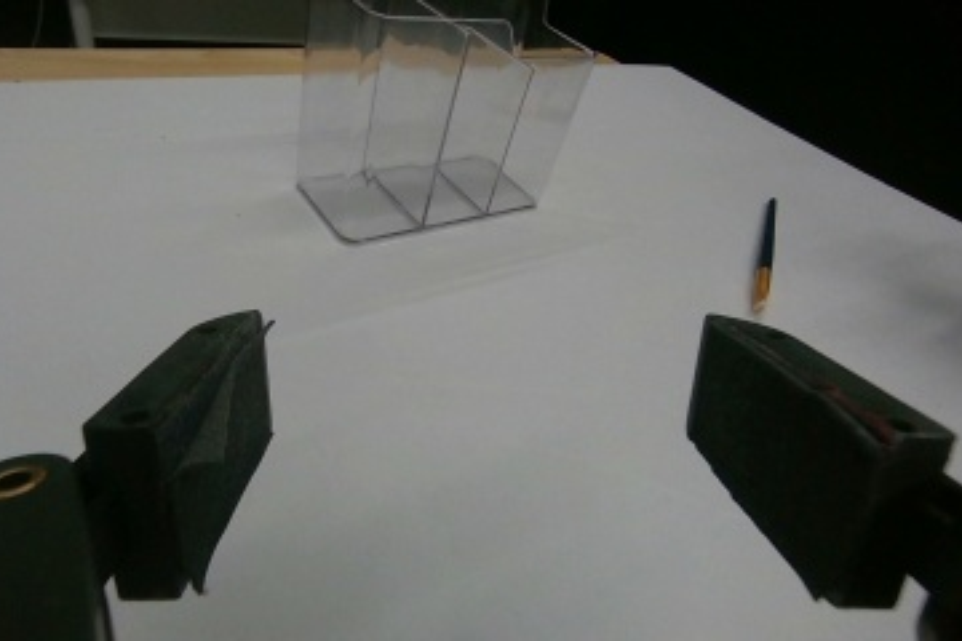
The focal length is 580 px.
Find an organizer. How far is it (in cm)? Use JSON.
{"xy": [447, 78], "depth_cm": 23.3}
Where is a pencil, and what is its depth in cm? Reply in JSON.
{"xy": [762, 279], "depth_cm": 31.3}
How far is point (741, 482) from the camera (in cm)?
8.5
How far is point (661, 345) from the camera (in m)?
0.262
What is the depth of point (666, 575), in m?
0.176
